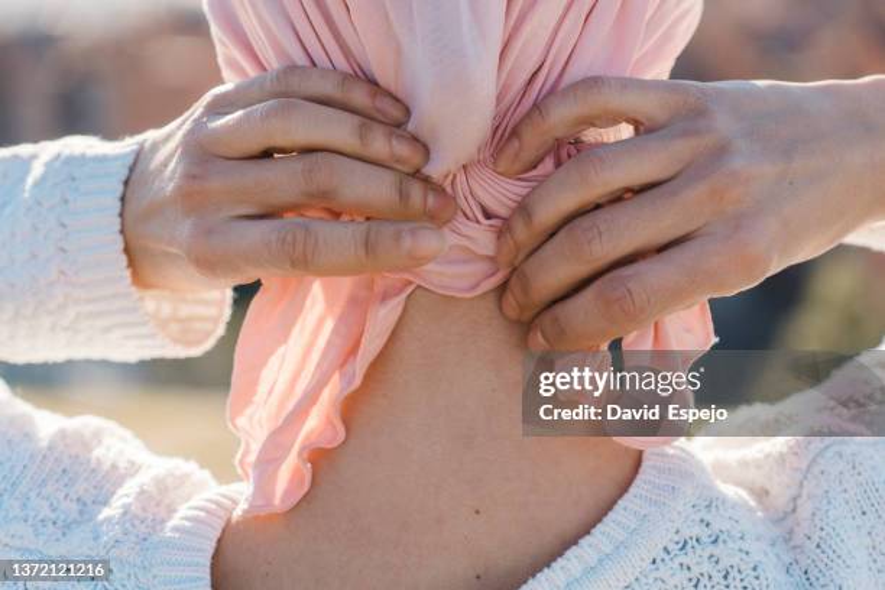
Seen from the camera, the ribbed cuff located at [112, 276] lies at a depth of 60.5 cm.
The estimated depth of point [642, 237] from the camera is 53.1 cm.
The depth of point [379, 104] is 53.5 cm.
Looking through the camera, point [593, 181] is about 52.6 cm away.
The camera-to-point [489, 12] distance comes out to 51.9 cm.
